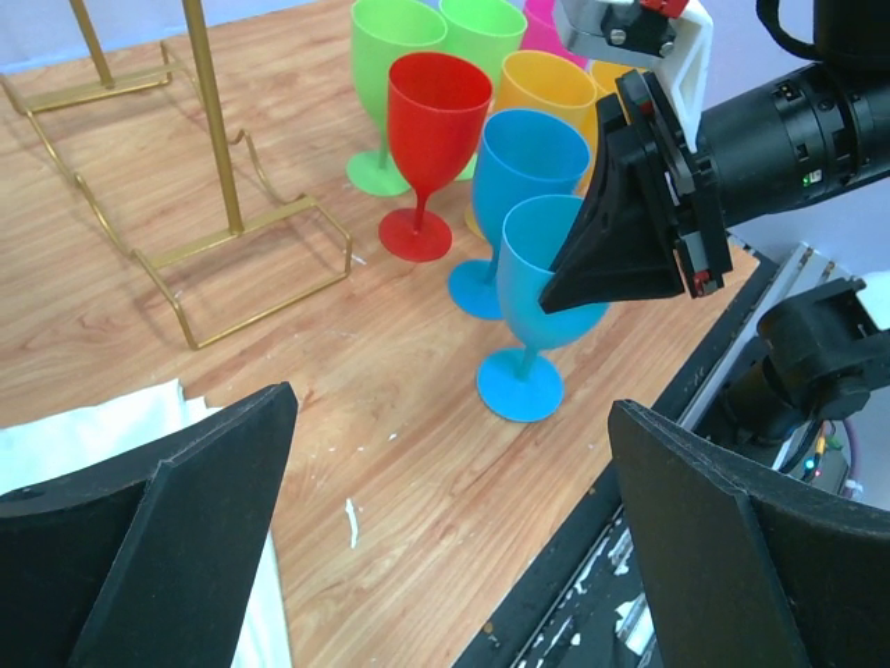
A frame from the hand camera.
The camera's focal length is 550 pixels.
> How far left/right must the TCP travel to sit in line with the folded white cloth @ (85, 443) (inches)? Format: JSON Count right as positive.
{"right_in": -9.5}
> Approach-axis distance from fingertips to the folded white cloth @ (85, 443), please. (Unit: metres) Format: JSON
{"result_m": 0.086}
